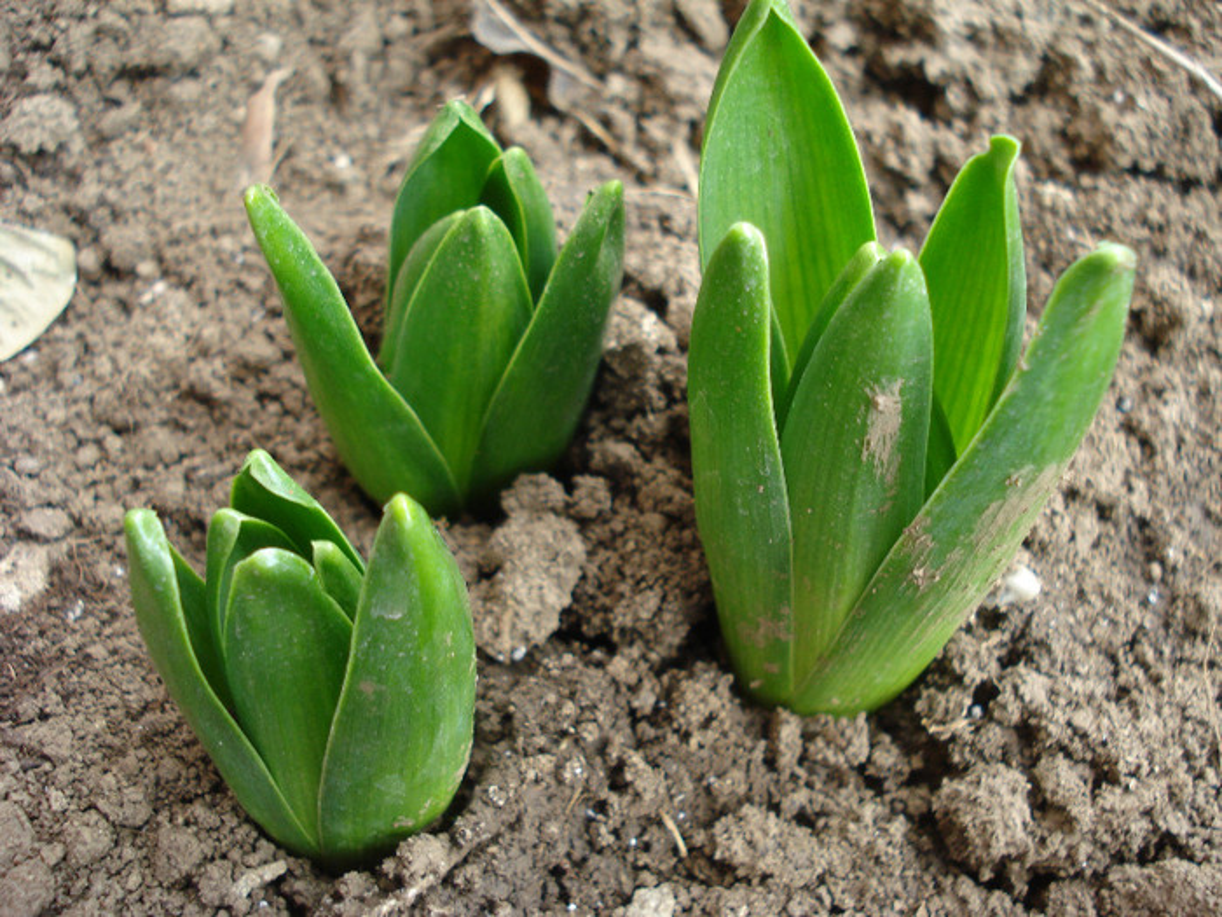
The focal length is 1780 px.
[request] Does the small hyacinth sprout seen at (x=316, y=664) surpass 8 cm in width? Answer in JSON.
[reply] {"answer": false}
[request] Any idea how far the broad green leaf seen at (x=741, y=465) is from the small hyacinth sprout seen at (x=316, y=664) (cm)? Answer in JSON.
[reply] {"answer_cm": 6.3}
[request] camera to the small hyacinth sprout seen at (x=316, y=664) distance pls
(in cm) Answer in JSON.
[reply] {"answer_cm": 23.5}
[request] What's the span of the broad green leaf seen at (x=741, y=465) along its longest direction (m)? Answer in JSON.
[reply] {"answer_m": 0.064}
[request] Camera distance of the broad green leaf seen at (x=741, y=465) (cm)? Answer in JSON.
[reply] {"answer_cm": 24.2}
